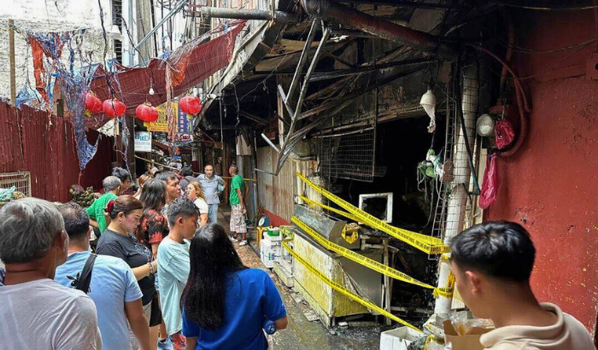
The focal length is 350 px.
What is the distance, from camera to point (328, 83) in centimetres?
621

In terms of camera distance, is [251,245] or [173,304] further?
[251,245]

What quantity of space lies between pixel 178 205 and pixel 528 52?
3.17 metres

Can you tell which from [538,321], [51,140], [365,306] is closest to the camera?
[538,321]

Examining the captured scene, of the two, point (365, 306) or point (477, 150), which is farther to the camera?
point (365, 306)

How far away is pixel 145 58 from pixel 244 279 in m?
17.7

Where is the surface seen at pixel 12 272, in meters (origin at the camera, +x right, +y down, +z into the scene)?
(-1.23, 0.42, 1.51)

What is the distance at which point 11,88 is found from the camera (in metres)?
5.27

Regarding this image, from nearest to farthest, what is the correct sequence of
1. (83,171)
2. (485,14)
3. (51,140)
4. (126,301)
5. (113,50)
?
(126,301) < (485,14) < (51,140) < (83,171) < (113,50)

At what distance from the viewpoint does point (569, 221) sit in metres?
2.52

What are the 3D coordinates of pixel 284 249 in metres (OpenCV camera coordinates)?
(-0.31, 1.67, 7.81)

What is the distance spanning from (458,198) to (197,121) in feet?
36.4

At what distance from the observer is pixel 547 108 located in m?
2.65

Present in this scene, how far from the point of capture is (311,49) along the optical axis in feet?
15.1

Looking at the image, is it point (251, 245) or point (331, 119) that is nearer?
point (331, 119)

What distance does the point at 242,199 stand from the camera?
9.91 meters

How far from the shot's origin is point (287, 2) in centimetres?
312

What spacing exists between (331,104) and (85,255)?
3599 mm

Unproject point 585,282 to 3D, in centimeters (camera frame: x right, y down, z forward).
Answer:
(199, 75, 243)

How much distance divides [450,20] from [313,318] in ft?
15.0

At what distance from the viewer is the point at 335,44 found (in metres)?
4.44

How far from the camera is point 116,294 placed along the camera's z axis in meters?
2.37

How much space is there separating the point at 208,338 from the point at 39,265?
3.54ft
